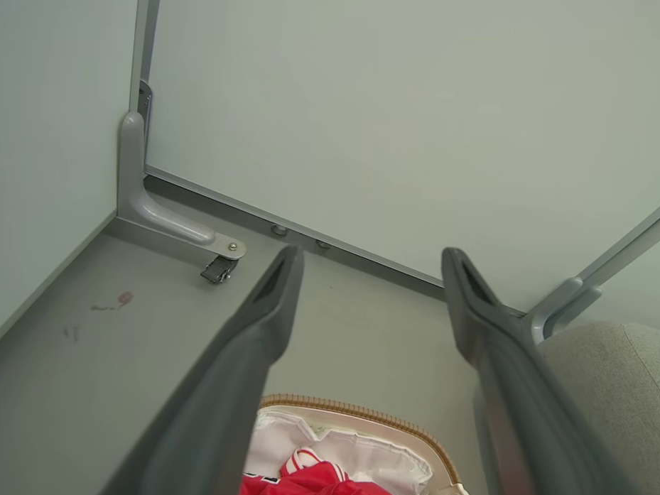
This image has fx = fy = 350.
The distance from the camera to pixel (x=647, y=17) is 42 cm.
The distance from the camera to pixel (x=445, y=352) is 77 cm.
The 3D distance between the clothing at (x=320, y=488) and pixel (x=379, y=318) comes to 41 cm.
